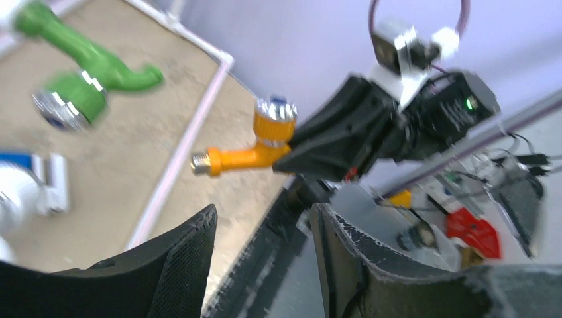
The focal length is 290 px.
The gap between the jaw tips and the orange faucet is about 10.7 centimeters.
